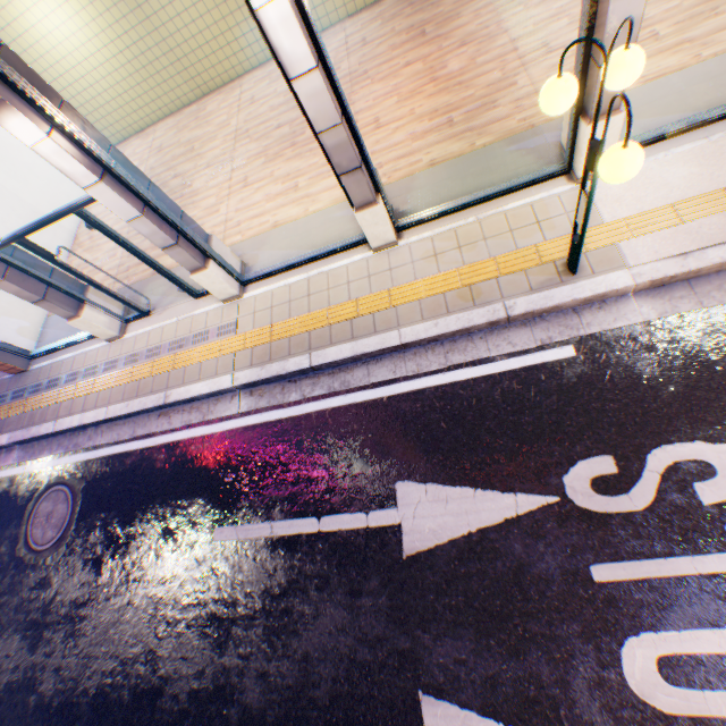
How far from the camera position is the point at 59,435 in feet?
23.4

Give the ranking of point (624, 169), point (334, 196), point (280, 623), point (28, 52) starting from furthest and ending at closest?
point (28, 52) → point (334, 196) → point (280, 623) → point (624, 169)

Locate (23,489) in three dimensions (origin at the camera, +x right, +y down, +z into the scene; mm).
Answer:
(-6493, 2417, 6938)

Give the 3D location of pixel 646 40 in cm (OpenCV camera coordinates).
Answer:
(419, -478, 538)

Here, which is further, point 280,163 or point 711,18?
point 280,163

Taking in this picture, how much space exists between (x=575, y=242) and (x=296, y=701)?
5.84 metres

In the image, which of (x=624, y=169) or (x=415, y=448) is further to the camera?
(x=415, y=448)

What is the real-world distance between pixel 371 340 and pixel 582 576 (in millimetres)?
3474

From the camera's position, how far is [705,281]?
158 inches

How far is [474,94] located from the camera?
6273 mm

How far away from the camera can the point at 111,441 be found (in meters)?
6.54

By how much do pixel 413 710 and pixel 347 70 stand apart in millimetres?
10902

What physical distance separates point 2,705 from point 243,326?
6.49m

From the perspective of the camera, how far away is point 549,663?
331cm

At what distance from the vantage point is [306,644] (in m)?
4.10

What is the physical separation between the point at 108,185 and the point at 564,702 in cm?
713

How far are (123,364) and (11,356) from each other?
3148 millimetres

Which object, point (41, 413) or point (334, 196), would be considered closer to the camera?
point (334, 196)

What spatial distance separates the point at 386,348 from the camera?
5.00 metres

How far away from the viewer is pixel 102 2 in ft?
27.2

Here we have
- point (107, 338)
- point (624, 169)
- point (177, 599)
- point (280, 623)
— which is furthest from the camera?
point (107, 338)

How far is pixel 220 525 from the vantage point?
509 centimetres

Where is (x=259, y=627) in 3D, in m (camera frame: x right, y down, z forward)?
(-1.25, 3.18, 4.36)
